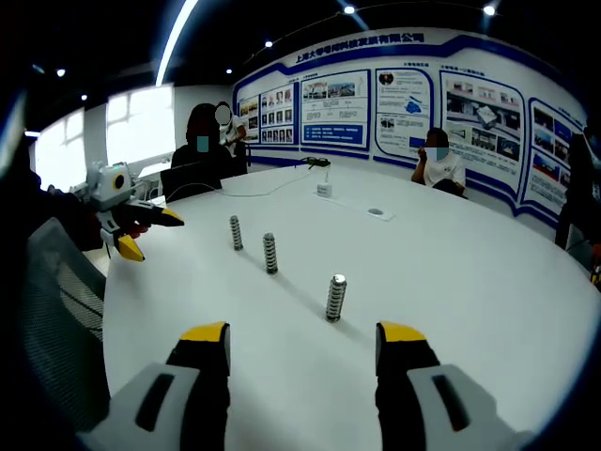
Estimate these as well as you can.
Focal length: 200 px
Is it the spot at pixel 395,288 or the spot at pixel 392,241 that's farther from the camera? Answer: The spot at pixel 392,241.
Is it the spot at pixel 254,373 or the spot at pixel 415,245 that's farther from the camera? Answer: The spot at pixel 415,245.
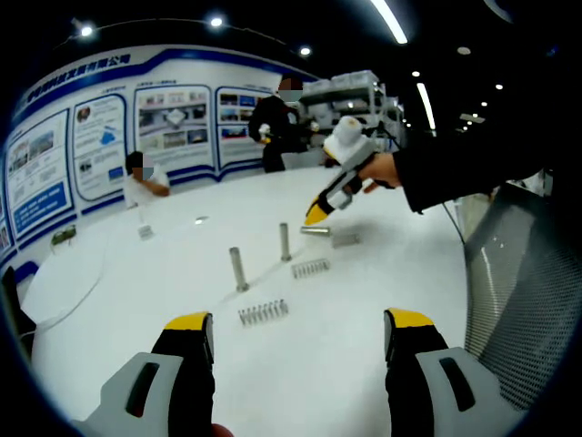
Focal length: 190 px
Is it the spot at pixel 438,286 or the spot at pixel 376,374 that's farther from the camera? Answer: The spot at pixel 438,286.
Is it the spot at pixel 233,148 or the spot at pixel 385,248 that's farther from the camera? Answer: The spot at pixel 233,148.
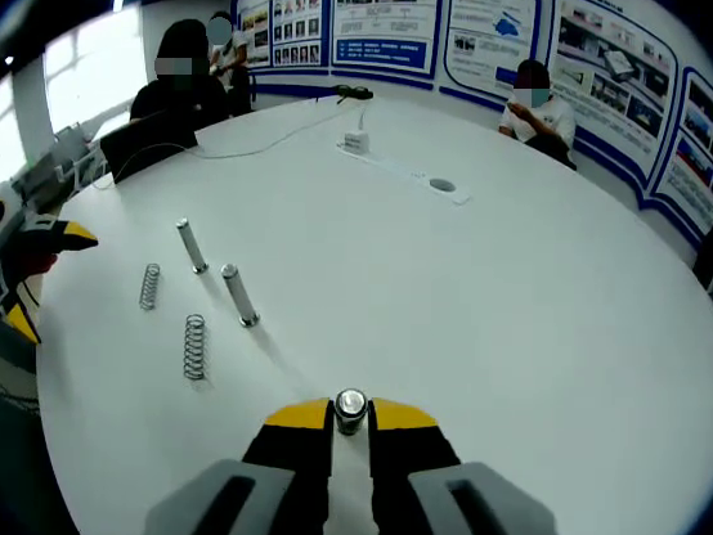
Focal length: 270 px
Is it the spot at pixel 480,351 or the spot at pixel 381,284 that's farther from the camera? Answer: The spot at pixel 381,284.
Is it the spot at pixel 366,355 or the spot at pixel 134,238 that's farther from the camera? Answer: The spot at pixel 134,238.
